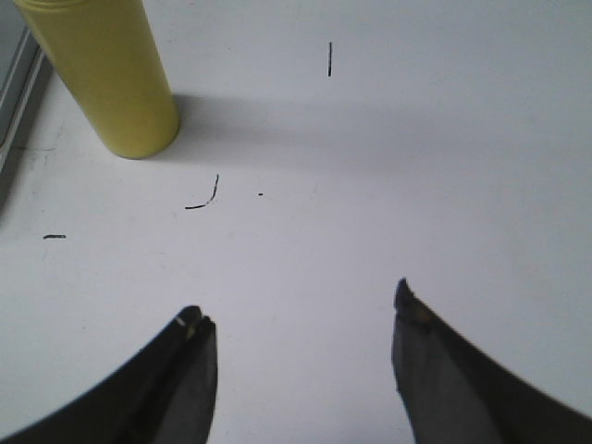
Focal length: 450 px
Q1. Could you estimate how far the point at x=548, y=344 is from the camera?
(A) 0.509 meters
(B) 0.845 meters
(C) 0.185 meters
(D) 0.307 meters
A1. (D) 0.307 meters

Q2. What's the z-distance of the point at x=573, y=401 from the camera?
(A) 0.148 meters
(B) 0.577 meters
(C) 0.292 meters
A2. (C) 0.292 meters

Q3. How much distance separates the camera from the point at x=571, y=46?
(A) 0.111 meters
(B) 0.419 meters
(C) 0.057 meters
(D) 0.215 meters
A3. (B) 0.419 meters

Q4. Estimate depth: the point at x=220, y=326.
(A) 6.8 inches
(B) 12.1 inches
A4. (B) 12.1 inches

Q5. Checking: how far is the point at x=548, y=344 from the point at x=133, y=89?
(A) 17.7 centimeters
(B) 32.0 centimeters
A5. (B) 32.0 centimeters

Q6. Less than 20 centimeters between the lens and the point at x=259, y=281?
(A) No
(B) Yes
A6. (A) No

